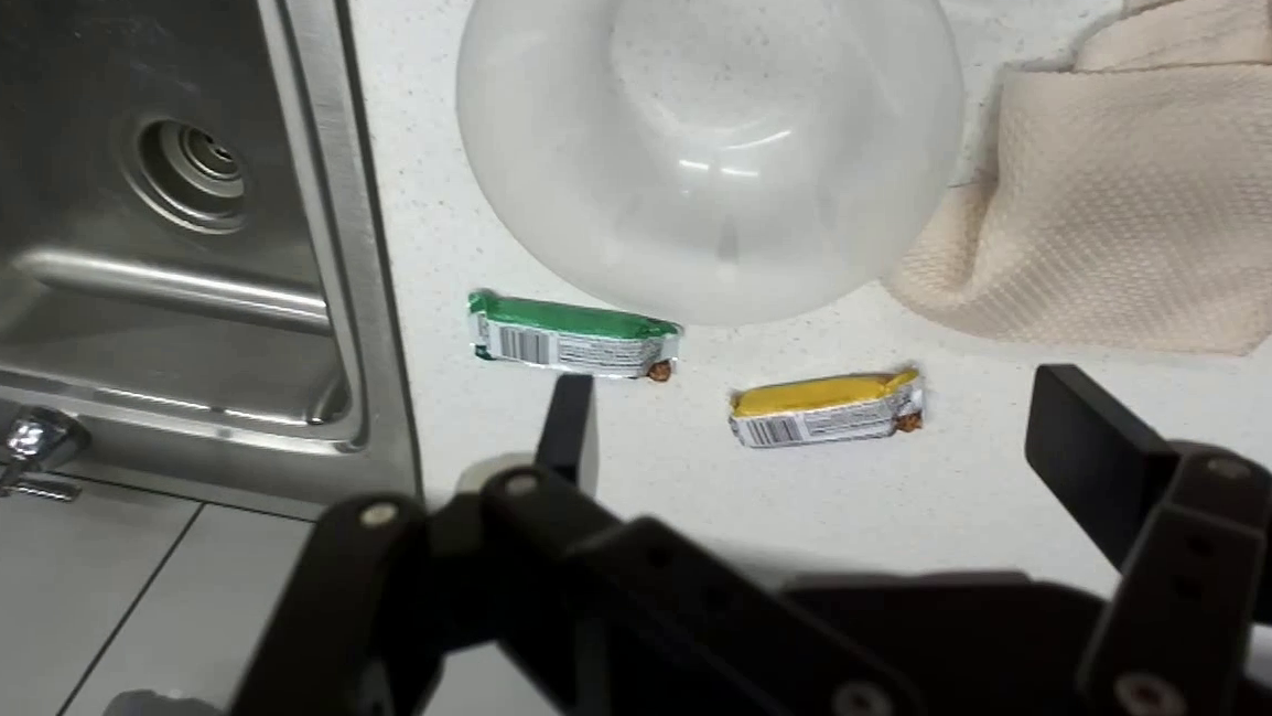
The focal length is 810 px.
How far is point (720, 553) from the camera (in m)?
0.654
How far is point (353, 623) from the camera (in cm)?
8.9
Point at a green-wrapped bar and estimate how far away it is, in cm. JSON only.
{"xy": [579, 337], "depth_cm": 50.0}
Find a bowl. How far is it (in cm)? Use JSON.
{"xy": [720, 242], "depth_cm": 42.3}
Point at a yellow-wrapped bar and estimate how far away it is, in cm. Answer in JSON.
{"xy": [825, 410], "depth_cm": 50.1}
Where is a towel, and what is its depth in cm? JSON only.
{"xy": [1174, 207], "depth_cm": 39.8}
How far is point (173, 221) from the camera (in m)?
0.668
